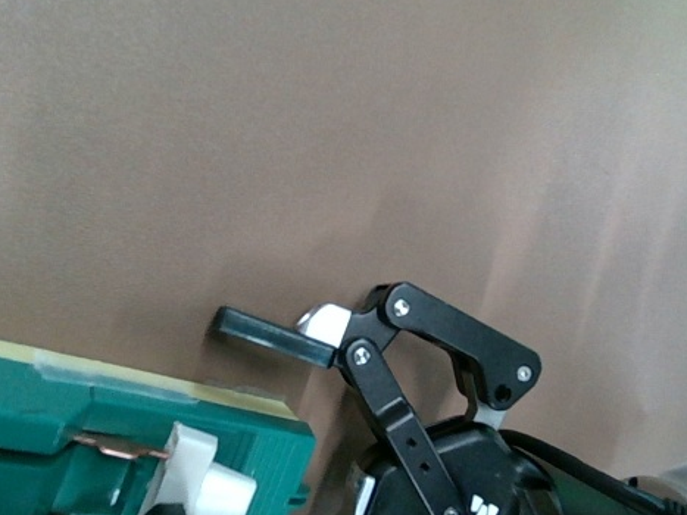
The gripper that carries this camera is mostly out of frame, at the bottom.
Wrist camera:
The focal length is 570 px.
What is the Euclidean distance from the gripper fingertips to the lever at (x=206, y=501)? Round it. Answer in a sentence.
Distance from the claw tips to the lever at (x=206, y=501) is estimated at 4cm.
